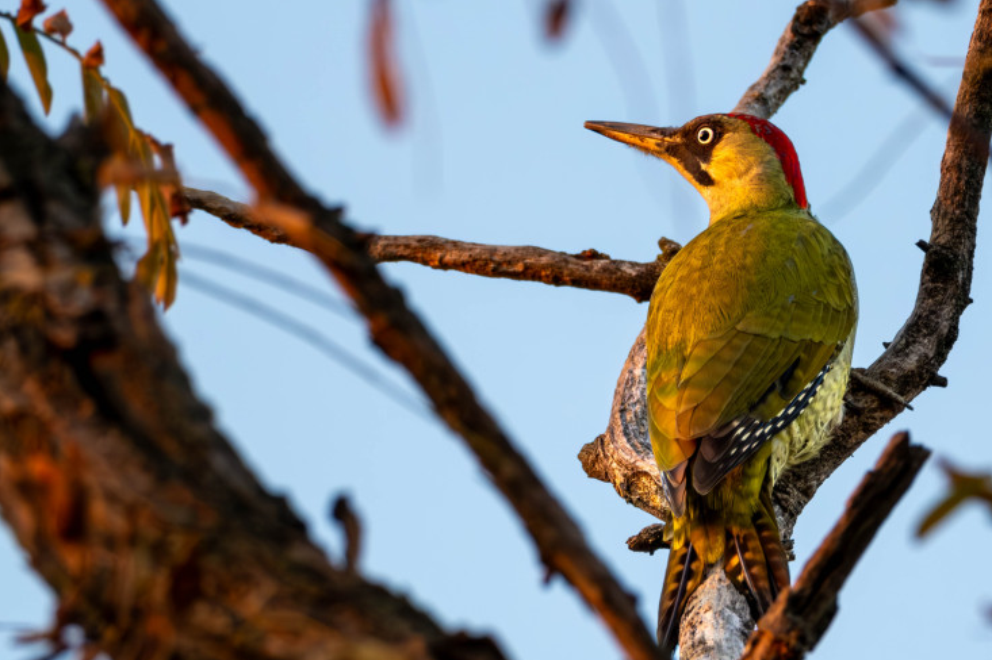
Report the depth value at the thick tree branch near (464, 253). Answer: 103.3 centimeters
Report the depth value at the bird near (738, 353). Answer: 101.5 centimeters
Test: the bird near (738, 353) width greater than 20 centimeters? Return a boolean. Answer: false
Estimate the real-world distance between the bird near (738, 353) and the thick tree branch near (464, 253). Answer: 15.2 centimeters
